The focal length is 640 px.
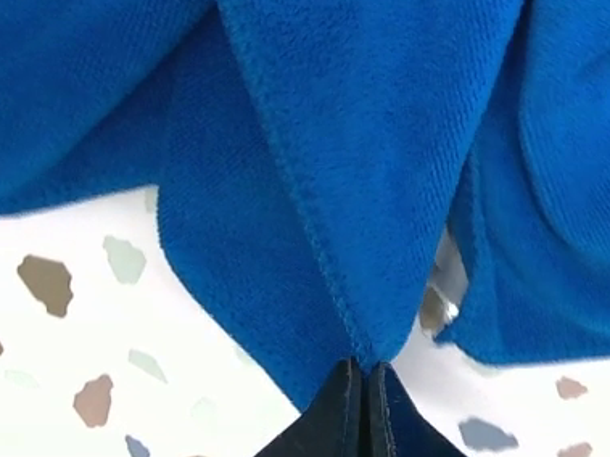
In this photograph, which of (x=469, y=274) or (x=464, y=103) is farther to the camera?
(x=469, y=274)

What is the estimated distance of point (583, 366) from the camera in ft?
0.590

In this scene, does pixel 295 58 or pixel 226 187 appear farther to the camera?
pixel 226 187

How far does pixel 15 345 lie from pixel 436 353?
12.9 cm

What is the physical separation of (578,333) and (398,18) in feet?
0.313

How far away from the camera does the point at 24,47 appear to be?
14.6 centimetres

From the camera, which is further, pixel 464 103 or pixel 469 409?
pixel 469 409

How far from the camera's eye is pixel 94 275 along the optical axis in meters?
0.191

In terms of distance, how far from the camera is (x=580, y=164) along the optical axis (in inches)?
5.90

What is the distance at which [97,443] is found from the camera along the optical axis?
0.681 feet

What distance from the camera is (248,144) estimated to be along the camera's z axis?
0.154 meters

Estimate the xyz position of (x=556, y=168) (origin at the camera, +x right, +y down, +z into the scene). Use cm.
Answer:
(6.1, -1.5, 15.0)

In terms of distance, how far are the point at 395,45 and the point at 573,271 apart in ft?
0.243

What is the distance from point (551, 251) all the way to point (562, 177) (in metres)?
0.020

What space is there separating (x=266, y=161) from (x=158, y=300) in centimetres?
6.3

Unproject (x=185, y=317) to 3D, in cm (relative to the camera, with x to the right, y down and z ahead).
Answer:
(-3.5, 2.7, 19.1)

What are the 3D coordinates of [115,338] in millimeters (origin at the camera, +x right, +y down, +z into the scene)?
(-57, 34, 196)

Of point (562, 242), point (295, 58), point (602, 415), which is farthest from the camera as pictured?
point (602, 415)

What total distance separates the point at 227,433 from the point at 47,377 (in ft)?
0.193

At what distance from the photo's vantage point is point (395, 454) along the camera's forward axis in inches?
3.35

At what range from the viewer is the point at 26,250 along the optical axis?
0.191m

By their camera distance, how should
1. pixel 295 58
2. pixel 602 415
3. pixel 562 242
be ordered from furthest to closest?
pixel 602 415 > pixel 562 242 > pixel 295 58

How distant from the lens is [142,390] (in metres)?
0.200
